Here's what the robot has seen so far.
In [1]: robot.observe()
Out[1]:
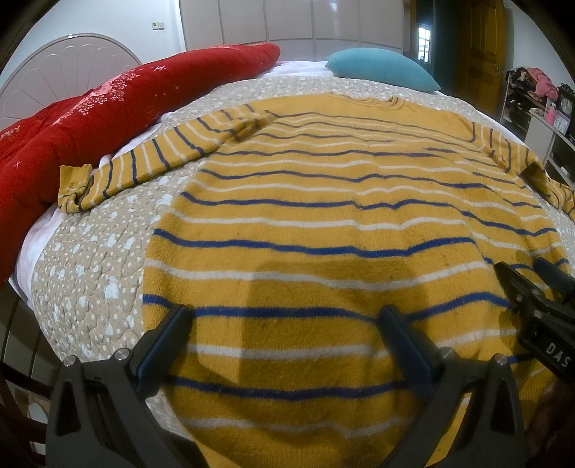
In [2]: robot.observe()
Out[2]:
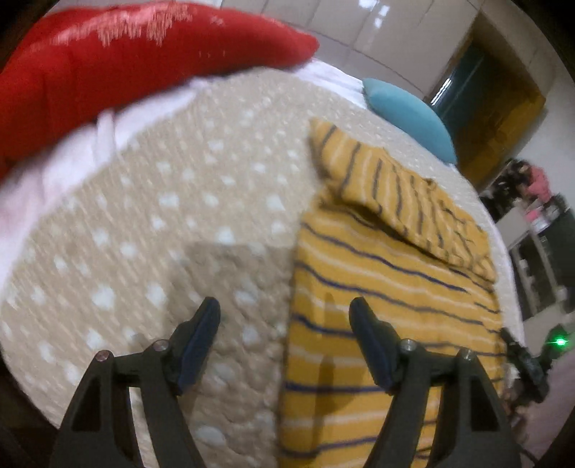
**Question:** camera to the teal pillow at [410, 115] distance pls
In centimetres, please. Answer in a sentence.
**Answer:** It's 59.6 cm away.

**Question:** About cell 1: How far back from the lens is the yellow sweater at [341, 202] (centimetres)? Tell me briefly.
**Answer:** Roughly 15.5 cm.

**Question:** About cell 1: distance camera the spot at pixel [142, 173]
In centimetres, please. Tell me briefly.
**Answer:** Close to 21.5 cm.

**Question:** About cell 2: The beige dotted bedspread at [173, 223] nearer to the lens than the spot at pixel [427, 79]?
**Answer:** yes

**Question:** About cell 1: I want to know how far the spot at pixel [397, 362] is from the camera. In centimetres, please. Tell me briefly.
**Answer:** 7.7 cm.

